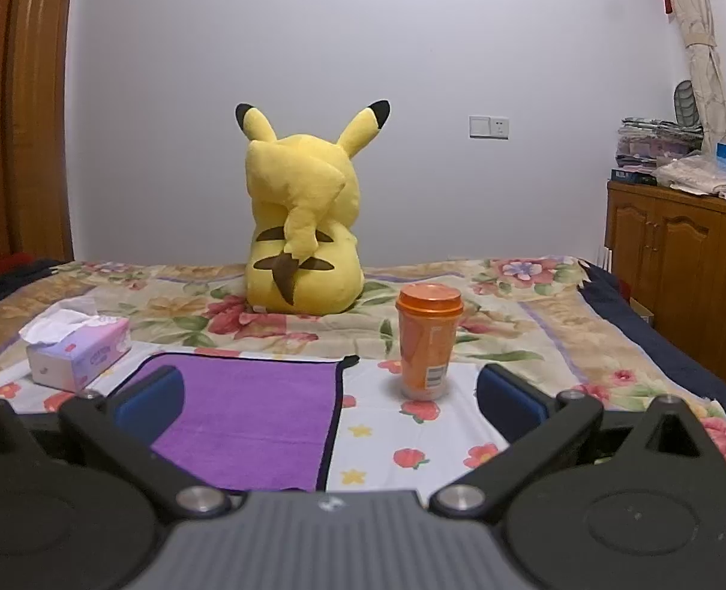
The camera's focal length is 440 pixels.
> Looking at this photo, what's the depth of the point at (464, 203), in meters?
1.821
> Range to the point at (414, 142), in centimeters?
174.8
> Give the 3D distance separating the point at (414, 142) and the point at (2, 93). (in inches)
59.3
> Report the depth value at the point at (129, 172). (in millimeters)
1780
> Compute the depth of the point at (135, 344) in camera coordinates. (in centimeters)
66.1
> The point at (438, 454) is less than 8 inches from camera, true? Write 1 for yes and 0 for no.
0
